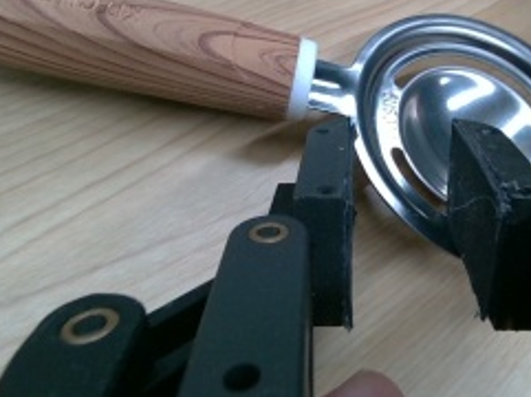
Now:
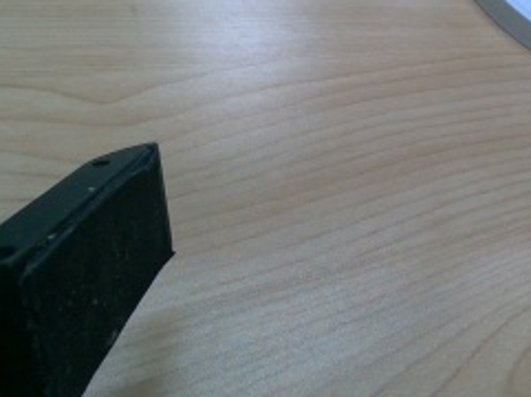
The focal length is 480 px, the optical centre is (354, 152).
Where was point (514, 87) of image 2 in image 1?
out of view
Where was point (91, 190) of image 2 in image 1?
on the gripper
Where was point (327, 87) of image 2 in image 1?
out of view
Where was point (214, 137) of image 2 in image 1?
out of view
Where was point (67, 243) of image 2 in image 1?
on the gripper
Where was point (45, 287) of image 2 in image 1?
on the gripper
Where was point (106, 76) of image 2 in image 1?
out of view
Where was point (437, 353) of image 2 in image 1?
out of view
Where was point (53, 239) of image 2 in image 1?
on the gripper
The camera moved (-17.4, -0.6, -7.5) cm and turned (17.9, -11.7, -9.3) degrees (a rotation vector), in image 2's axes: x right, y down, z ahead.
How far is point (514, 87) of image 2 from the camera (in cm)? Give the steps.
Match in image 1: out of view, so can't triangulate
Depth ~ 21.1 cm
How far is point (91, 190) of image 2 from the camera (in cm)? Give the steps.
Match in image 1: it moves with the camera, so can't triangulate
Depth ~ 6.8 cm
